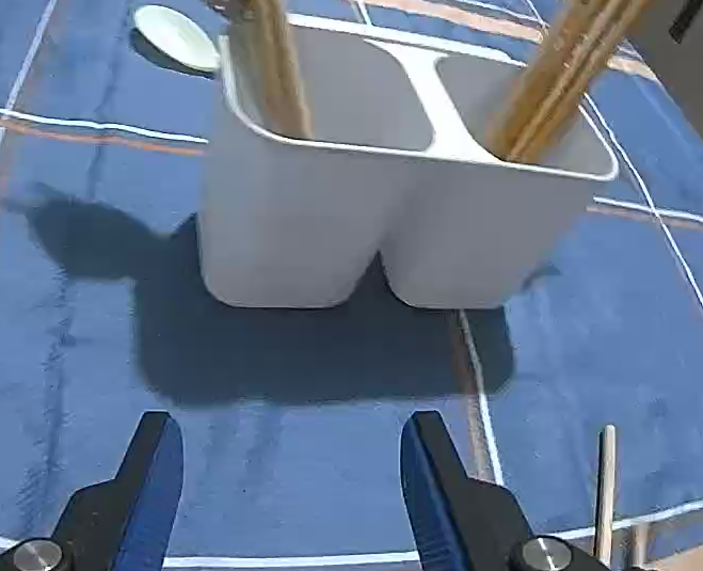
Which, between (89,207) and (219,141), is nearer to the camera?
(219,141)

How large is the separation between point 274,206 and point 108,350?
8.5 cm

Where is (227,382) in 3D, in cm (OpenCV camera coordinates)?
(-4.6, 3.7, 24.3)

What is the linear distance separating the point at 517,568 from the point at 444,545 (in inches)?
0.55

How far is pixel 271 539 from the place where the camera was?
21.1 centimetres

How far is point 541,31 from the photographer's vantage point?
1.818 feet

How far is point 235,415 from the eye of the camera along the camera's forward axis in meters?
0.236

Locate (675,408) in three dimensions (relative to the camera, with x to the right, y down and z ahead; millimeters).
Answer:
(172, 65, 312)

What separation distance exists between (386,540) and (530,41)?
45.4 cm

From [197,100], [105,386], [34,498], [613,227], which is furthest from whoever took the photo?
[613,227]

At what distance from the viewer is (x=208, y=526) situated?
20.7cm

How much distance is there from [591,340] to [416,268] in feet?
0.372

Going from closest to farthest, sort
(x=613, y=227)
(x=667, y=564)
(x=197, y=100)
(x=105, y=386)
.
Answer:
(x=105, y=386)
(x=667, y=564)
(x=197, y=100)
(x=613, y=227)

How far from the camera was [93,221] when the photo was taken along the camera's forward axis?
26.7cm

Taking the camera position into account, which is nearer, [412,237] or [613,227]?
[412,237]

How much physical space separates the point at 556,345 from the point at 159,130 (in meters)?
0.225

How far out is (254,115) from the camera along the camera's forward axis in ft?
0.788

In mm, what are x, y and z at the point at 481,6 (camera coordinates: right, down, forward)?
(121, -247, 544)

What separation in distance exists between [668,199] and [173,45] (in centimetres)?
35.7

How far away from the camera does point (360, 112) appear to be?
25.9 centimetres

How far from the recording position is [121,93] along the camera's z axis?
32.4 centimetres

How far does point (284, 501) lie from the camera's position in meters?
0.222
